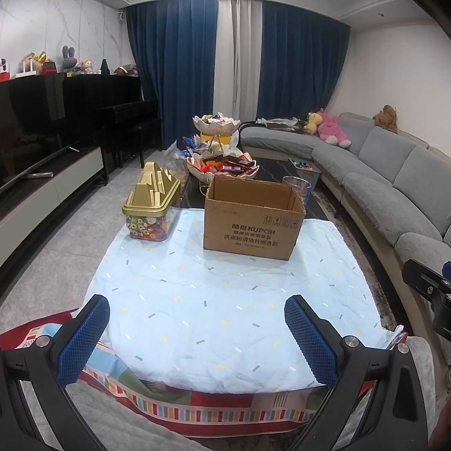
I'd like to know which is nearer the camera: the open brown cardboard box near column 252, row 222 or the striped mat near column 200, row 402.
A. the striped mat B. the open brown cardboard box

A.

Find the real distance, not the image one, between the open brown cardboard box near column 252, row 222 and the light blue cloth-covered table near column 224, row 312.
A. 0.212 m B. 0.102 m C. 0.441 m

A.

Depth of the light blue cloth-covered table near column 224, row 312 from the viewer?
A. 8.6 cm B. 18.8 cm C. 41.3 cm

C.

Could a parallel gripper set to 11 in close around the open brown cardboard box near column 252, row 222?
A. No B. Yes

B.

